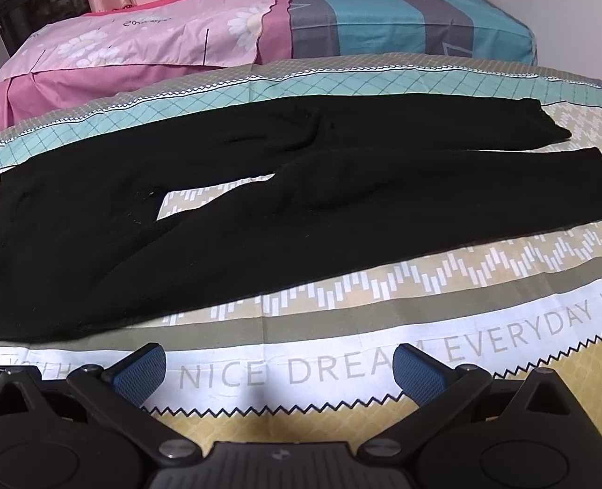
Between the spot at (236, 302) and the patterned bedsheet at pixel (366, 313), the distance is 10 centimetres.
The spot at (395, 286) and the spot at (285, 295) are 8 centimetres apart.
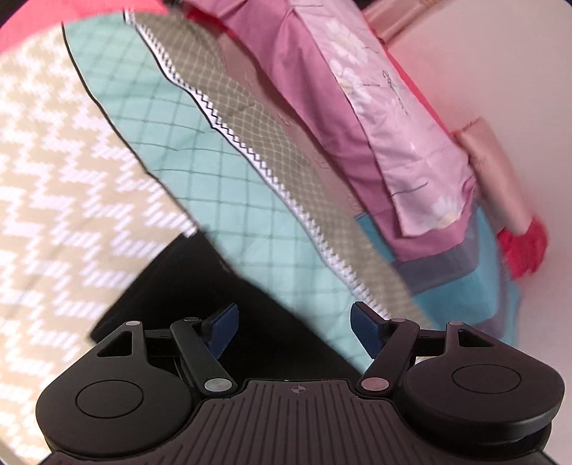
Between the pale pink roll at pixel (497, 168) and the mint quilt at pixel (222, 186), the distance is 98 centimetres.
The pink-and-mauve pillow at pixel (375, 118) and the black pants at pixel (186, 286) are 60 centimetres apart.
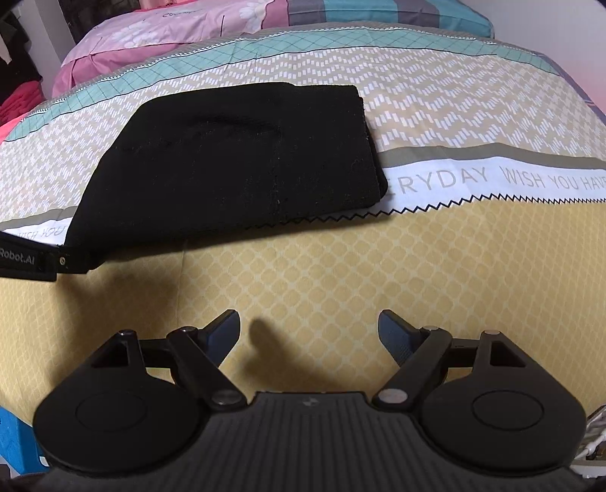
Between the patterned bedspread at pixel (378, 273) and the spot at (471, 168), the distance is 14 centimetres.
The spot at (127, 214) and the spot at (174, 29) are 93 centimetres apart.
